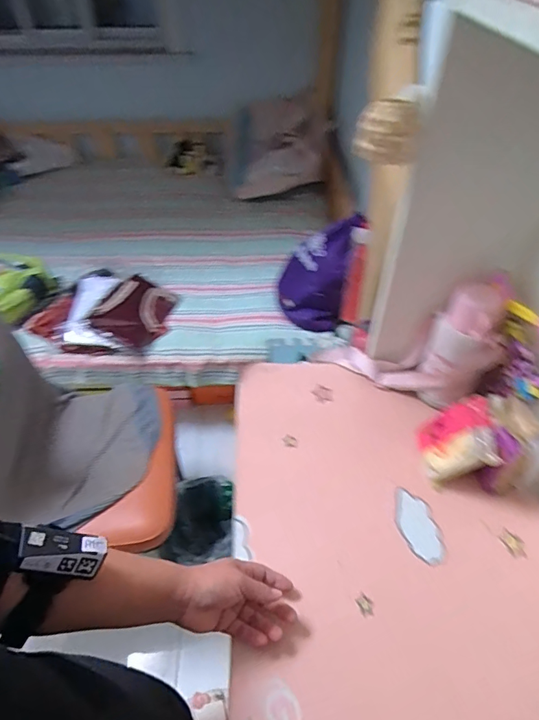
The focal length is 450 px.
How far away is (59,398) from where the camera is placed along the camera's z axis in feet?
3.901

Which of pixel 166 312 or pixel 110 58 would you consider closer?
pixel 166 312

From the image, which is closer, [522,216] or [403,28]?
[522,216]

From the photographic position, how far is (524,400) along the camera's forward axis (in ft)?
2.109

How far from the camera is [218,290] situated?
1.665 meters

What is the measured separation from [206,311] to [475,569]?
121.0cm

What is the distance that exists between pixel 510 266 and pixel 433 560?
419mm

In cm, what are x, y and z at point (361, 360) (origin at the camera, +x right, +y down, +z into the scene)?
(16.4, 0.2, 79.8)

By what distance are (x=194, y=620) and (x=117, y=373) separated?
1.115 meters

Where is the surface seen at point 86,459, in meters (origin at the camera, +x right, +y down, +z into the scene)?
(-0.439, 0.239, 1.070)

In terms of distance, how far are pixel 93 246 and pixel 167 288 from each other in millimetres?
493

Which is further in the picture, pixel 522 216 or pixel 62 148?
pixel 62 148

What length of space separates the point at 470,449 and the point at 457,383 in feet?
0.378

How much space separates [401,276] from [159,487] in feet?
2.339

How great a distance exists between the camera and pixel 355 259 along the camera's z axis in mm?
617

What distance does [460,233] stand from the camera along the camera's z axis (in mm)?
626

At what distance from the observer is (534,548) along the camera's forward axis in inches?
22.60

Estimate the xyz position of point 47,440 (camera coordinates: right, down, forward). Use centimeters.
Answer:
(-52.2, 18.8, 104.9)

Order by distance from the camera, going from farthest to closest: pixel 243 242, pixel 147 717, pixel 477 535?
pixel 243 242 → pixel 477 535 → pixel 147 717

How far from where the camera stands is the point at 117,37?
1792 millimetres

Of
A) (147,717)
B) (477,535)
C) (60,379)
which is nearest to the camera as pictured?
(147,717)

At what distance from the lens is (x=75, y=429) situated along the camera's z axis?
114.6cm

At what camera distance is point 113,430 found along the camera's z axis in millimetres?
1135
